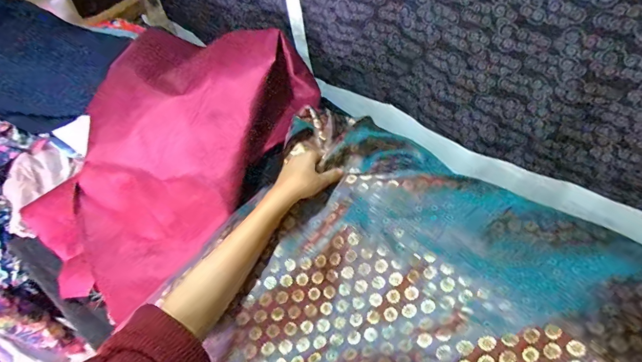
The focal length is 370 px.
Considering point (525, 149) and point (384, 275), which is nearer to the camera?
point (384, 275)

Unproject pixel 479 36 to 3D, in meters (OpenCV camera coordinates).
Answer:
(0.241, -0.219, 0.559)

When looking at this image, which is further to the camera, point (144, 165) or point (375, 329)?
point (144, 165)

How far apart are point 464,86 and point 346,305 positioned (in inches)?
16.23

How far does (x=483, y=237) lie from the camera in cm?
49.9

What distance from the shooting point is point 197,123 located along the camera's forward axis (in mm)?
537

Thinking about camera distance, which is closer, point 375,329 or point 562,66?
point 375,329

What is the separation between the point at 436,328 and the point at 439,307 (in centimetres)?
2.6

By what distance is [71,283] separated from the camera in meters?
0.54

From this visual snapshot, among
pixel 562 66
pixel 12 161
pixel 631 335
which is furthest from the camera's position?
pixel 12 161

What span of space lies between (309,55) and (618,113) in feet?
1.92

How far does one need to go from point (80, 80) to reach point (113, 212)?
0.59m

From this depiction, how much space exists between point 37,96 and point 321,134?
698 millimetres

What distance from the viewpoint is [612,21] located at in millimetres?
445

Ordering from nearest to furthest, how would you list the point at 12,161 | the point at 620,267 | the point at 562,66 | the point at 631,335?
the point at 631,335, the point at 620,267, the point at 562,66, the point at 12,161

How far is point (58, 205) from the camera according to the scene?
22.73 inches

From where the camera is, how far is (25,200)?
621 millimetres

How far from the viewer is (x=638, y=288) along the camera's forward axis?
43.0 cm

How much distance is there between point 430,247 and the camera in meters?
0.49

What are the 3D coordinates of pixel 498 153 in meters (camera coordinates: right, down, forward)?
(0.322, -0.049, 0.666)

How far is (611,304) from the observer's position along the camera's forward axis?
417 millimetres

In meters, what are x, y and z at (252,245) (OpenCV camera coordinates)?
(-0.087, 0.081, 0.466)

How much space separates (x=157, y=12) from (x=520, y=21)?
1.05m
